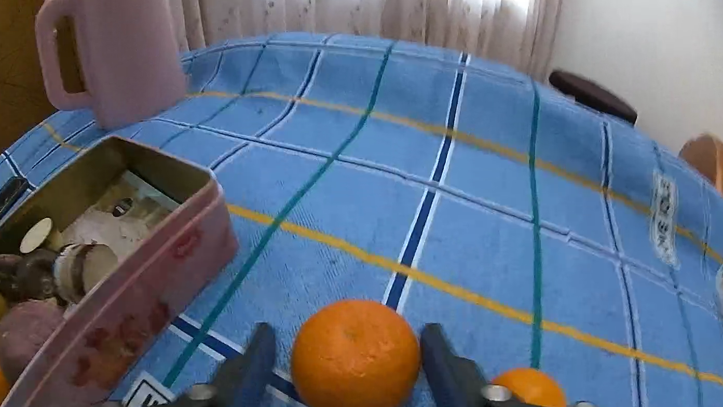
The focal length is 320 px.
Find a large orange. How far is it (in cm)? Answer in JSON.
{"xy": [355, 360], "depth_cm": 9.8}
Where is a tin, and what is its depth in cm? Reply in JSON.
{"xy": [135, 321], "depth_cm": 11.5}
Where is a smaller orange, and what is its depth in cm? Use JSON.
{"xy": [529, 388], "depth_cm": 9.3}
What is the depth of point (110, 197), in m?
0.20
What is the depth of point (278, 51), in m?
0.31
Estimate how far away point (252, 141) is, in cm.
25.2
